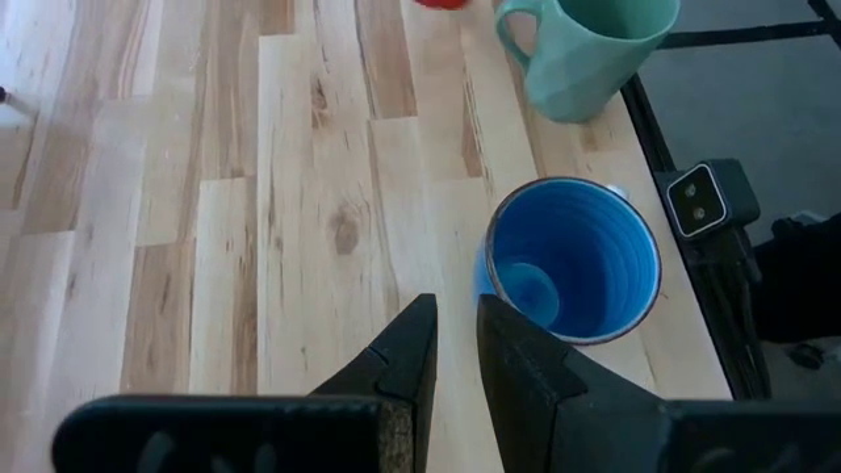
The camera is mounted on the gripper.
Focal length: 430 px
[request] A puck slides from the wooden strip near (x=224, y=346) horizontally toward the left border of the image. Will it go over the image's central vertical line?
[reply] No
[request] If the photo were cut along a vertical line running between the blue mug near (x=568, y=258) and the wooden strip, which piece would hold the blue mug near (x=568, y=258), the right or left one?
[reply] Right
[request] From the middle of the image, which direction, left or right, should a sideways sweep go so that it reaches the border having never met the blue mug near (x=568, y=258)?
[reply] Left
